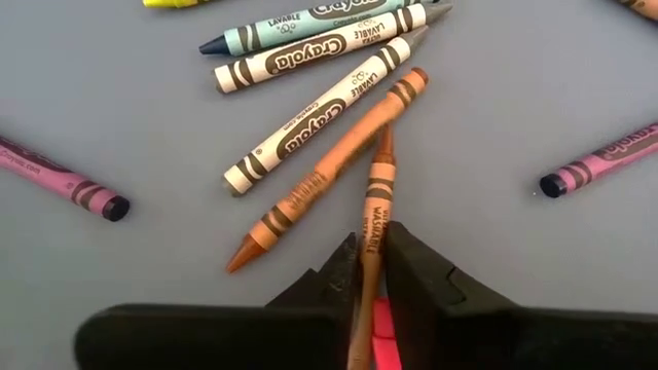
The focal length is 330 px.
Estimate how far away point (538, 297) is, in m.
0.107
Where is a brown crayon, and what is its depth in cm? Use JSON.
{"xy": [286, 212], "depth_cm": 10.4}
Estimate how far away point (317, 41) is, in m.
0.113
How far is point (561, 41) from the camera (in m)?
0.122
